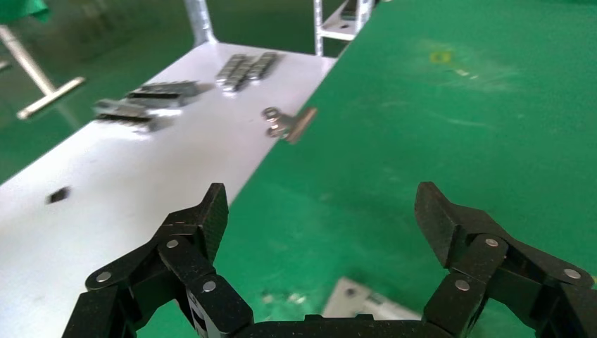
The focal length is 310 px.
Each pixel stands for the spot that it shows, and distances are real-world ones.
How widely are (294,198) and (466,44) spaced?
392 millimetres

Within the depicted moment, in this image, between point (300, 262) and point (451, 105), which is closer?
point (300, 262)

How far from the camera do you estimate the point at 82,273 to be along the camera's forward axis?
0.384m

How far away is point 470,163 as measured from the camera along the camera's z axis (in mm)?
343

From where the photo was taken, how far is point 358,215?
316 millimetres

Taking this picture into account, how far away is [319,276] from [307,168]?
0.130 metres

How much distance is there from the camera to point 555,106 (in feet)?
1.259

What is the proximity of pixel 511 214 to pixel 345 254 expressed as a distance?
16.9 cm

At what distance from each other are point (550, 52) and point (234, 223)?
1.697 feet

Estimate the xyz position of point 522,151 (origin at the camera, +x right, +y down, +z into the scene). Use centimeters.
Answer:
(25.3, -2.4, 34.5)

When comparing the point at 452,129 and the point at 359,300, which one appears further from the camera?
the point at 452,129

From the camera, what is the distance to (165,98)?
2.002 ft

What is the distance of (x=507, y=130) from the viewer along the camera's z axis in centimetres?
36.7

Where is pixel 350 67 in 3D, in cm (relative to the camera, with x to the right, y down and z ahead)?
(8.1, -16.6, 48.5)

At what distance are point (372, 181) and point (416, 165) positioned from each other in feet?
0.180

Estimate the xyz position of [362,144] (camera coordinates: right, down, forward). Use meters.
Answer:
(0.079, -0.035, 0.379)

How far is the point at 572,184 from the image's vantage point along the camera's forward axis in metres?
0.312

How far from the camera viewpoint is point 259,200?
34.3 centimetres

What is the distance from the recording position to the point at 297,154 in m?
0.379

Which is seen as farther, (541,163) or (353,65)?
(353,65)

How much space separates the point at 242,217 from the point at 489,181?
26.7 cm
